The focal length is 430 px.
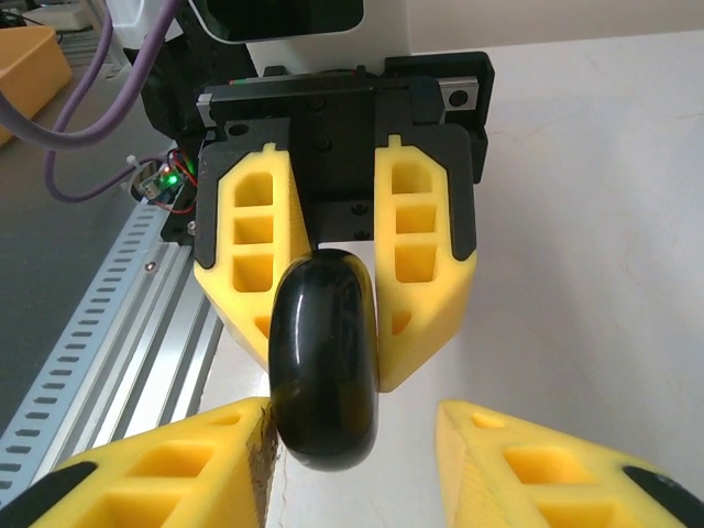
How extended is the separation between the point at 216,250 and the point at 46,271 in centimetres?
37.2

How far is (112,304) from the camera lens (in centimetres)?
35.8

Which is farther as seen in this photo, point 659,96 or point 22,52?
point 22,52

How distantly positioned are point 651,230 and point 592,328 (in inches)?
4.43

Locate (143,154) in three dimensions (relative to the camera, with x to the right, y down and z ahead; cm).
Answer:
(-23.8, -12.5, 49.8)

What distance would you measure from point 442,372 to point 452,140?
19.8cm

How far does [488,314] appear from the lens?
30.8 cm

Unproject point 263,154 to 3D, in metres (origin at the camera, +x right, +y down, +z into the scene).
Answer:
(-0.024, -0.030, 0.121)

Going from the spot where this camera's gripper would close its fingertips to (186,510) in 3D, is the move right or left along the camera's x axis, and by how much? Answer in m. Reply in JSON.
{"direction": "left", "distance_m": 0.022}

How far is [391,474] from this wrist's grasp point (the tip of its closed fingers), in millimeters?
179

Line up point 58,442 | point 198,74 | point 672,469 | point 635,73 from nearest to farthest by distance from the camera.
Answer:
1. point 672,469
2. point 58,442
3. point 198,74
4. point 635,73

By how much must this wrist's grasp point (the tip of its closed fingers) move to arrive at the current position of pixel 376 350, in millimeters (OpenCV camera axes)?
(5, -14, 6)

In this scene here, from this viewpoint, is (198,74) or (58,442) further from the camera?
(198,74)

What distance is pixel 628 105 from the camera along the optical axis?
448 mm

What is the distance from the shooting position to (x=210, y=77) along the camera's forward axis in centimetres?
35.0

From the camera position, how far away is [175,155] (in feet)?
1.379

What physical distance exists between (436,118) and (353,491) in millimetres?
211

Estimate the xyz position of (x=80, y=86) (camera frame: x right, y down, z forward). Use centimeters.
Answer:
(-20.4, -13.4, 32.6)

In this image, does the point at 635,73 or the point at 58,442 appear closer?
the point at 58,442

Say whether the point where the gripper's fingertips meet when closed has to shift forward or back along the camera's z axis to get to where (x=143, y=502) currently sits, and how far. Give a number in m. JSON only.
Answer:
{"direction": "back", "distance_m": 0.036}

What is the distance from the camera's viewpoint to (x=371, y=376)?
8.5cm

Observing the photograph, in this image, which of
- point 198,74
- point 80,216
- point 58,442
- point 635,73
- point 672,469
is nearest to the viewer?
point 672,469

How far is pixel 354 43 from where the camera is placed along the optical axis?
136 mm

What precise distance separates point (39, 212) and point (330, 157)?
1.447 ft

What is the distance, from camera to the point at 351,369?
0.080 m

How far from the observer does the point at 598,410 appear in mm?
255

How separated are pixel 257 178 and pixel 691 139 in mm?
457
